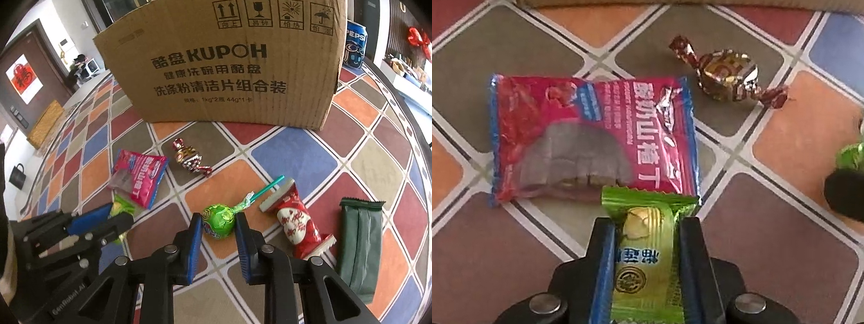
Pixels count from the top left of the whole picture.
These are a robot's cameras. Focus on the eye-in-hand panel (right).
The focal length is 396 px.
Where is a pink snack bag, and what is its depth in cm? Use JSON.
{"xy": [587, 135], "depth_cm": 14.5}
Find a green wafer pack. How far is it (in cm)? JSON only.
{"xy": [648, 258], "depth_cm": 11.0}
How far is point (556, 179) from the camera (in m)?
0.138
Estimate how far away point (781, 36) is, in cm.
20.8
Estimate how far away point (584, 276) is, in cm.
8.7
